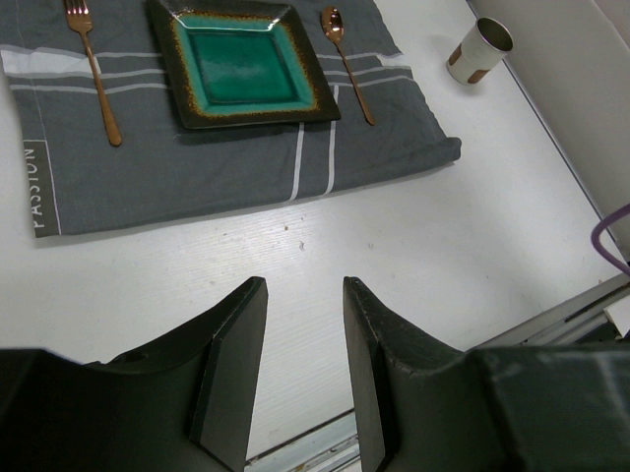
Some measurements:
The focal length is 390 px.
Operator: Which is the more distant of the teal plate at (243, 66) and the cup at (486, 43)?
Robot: cup
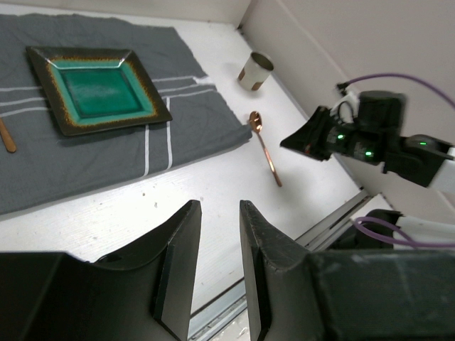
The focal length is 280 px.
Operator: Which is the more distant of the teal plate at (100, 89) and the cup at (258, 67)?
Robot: cup
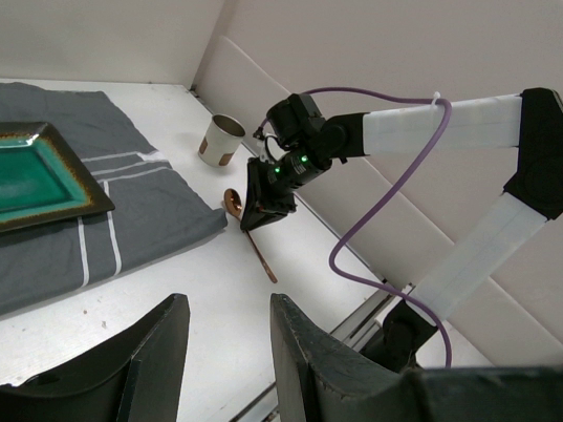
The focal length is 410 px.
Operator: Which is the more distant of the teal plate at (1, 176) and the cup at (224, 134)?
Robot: cup
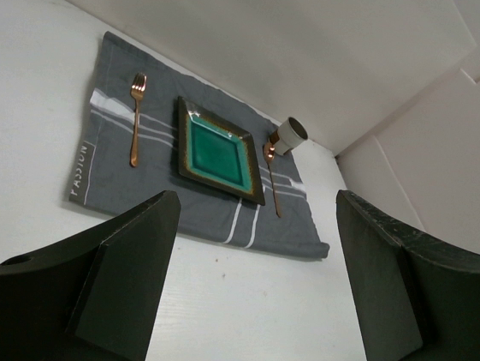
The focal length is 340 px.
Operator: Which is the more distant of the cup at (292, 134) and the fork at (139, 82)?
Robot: cup
